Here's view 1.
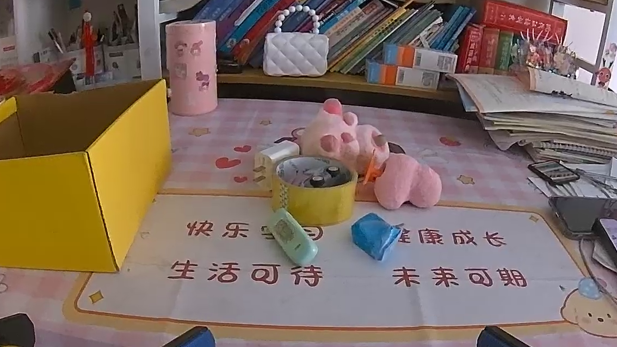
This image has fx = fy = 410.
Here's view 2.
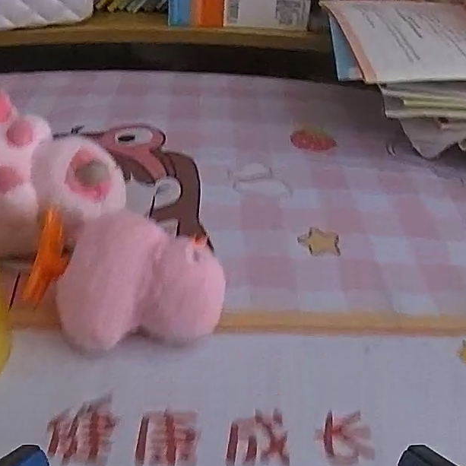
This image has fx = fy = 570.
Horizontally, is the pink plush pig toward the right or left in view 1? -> right
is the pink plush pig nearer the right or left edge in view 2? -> left
